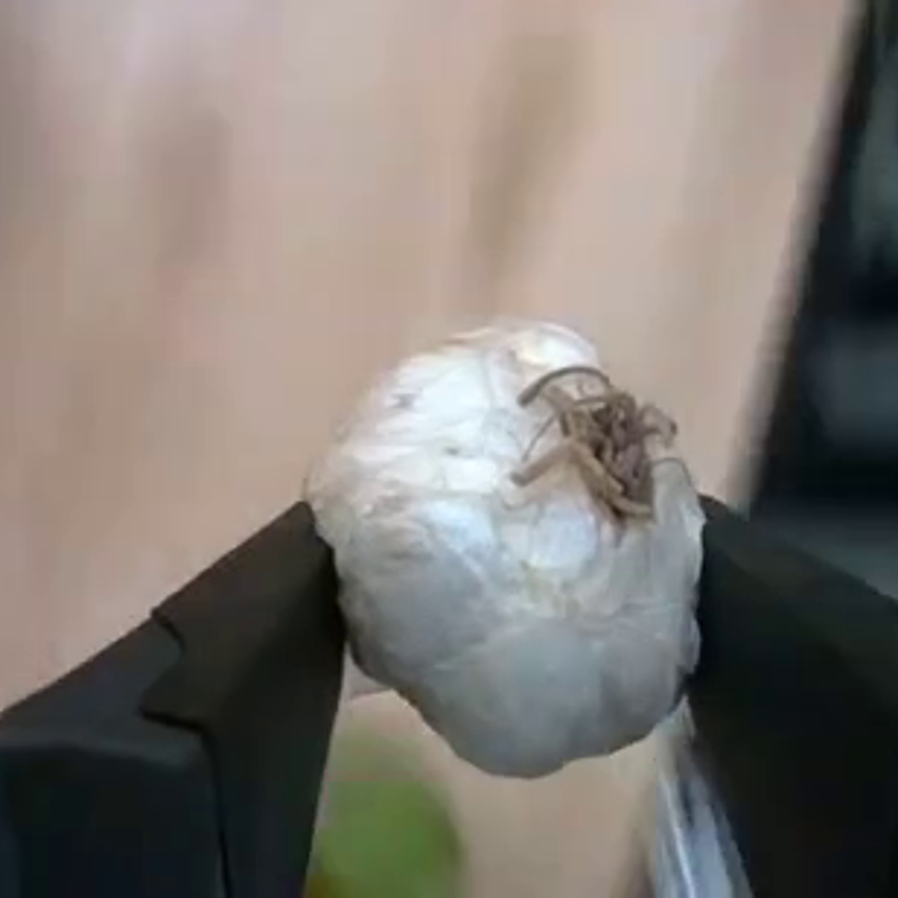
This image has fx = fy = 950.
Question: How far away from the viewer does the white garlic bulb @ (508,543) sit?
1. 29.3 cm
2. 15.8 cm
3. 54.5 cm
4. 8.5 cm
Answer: 4.

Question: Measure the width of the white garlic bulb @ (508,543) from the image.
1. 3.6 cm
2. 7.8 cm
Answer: 1.

